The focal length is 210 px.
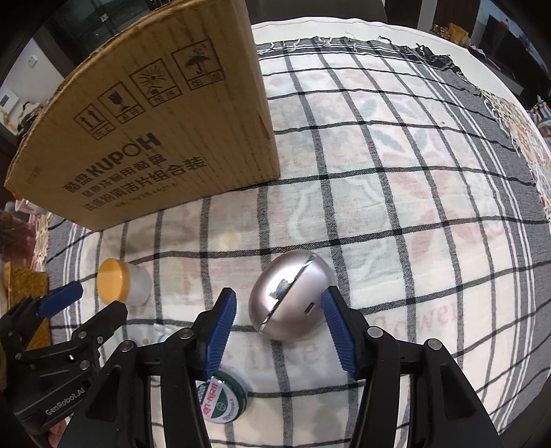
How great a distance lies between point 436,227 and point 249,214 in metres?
0.163

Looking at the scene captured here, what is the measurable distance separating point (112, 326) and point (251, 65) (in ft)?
0.565

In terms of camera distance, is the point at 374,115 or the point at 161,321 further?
the point at 374,115

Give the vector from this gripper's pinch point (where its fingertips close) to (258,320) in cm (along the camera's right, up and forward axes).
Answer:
(-1.4, -1.5, -0.4)

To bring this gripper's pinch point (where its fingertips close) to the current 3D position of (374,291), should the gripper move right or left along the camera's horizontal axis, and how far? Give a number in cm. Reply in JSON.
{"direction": "right", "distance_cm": 7.0}

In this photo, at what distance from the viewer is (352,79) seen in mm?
206

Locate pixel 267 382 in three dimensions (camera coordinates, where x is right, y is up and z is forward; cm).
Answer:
(-0.8, -10.9, 13.4)

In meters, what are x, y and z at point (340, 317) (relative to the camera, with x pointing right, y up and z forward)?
(0.026, -0.034, 0.082)

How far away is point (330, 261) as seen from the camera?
153mm

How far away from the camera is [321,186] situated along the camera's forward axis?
169 mm

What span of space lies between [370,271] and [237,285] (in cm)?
10.1

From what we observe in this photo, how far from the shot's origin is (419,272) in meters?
0.140

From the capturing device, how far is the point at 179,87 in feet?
0.229

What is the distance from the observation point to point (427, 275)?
13.8cm

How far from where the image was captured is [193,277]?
0.534 ft

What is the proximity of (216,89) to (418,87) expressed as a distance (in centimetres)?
29.5

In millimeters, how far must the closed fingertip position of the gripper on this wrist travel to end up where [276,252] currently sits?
40

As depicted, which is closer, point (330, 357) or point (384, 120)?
point (330, 357)

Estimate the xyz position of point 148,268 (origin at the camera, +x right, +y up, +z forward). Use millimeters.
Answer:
(-122, -29, 171)

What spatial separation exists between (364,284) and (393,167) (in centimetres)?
10.9

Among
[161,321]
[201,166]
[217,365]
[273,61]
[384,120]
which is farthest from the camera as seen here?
[273,61]

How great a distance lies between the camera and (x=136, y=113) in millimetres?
74

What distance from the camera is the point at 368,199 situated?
0.161 m

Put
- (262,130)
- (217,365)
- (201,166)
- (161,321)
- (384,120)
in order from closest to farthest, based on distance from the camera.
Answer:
(217,365) → (262,130) → (201,166) → (161,321) → (384,120)

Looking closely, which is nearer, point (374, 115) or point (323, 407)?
point (323, 407)

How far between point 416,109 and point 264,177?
210 mm

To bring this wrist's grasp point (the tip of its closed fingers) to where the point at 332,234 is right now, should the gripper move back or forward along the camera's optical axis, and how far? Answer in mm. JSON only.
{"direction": "forward", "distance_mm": 28}
